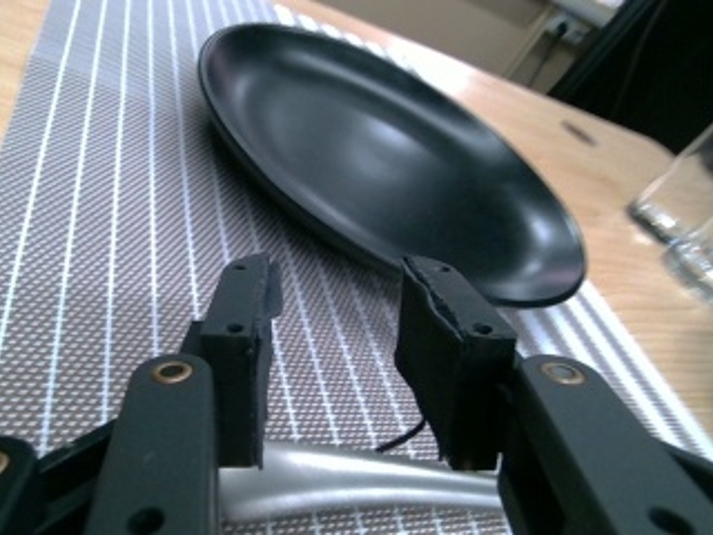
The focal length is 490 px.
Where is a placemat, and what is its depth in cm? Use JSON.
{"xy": [121, 215], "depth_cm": 16.6}
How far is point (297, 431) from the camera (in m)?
0.137
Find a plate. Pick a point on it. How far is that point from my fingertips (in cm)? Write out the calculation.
Where the fingertips would meet: pixel (334, 299), depth ≈ 11.4 cm
Plate: pixel (377, 161), depth ≈ 26.4 cm
Ahead = object depth - fingertip depth = 26.4 - 11.4 = 15.0 cm
Right of the fingertips ≈ 3.6 cm
Down from the fingertips ≈ -6.5 cm
Straight-line distance = sqrt(ahead^2 + right^2 + down^2) = sqrt(15.0^2 + 3.6^2 + (-6.5)^2) = 16.7 cm
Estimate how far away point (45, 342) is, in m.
0.125
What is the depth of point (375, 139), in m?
0.281
